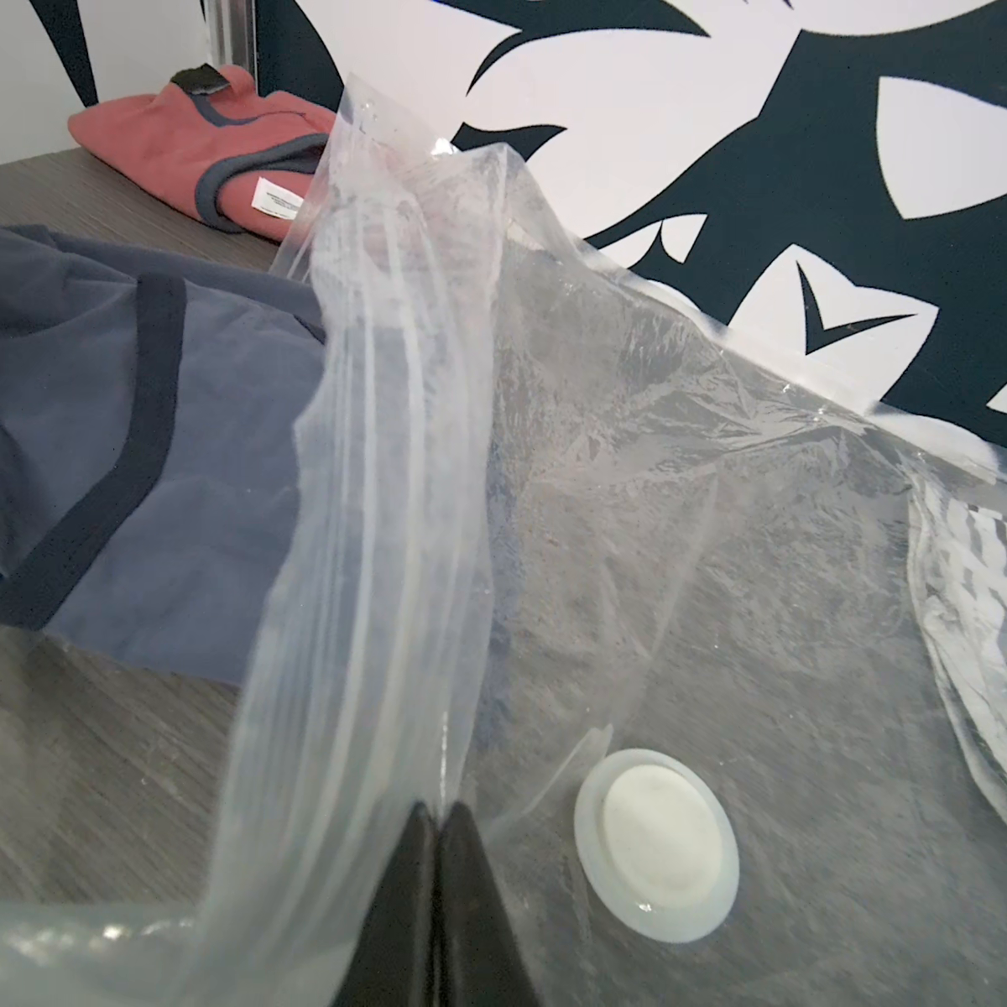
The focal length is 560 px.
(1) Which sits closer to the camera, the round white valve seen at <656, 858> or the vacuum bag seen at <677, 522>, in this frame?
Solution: the round white valve
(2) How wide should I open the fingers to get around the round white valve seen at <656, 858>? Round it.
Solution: around 6 centimeters
